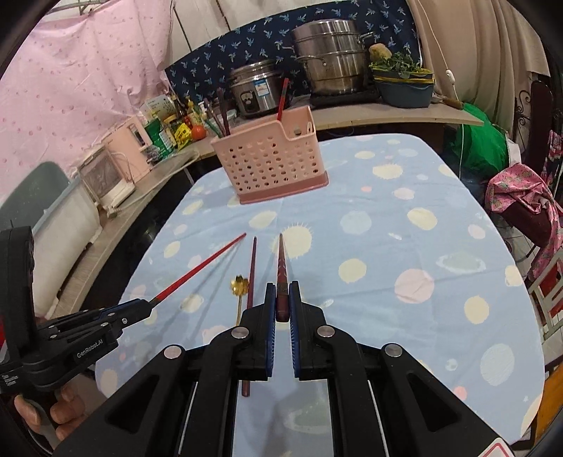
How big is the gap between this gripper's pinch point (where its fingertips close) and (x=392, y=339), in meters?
0.136

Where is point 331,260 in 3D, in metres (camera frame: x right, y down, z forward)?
(0.062, 0.031, 0.276)

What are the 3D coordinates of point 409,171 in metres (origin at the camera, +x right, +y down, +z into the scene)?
(0.242, -0.124, 0.356)

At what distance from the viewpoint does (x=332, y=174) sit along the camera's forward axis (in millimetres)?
422

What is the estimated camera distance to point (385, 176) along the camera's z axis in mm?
365

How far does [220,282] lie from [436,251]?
30.4 centimetres

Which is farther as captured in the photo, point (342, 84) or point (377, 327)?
point (342, 84)

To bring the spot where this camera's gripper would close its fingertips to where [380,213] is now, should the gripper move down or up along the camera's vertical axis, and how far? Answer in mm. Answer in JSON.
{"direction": "up", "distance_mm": 71}

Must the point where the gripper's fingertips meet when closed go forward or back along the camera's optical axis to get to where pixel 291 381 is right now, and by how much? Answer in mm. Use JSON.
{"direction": "forward", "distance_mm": 53}

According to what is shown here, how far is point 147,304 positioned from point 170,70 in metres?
1.442

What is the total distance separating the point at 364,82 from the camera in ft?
2.150

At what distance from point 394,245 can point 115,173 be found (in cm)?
99.4

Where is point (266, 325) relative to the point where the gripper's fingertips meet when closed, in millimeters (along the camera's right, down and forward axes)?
(-8, -2, -49)

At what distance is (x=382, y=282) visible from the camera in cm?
22.8

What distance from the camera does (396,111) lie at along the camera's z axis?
55.8 centimetres

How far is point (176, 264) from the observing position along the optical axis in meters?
0.371

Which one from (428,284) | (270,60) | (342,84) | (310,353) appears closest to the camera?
(310,353)

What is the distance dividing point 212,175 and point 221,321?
19.90 inches

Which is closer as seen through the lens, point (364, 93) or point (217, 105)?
point (364, 93)

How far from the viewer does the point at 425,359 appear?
0.151 meters

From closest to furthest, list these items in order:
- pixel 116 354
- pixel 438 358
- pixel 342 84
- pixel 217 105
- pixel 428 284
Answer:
pixel 438 358, pixel 428 284, pixel 116 354, pixel 342 84, pixel 217 105

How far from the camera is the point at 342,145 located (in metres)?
0.511

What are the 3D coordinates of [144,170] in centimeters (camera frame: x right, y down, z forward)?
(-55.4, -26.2, 71.3)

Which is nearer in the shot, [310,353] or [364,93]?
[310,353]

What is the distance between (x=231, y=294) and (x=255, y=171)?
0.224m

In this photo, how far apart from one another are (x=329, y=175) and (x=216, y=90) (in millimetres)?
1109

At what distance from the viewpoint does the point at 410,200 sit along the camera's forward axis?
0.993ft
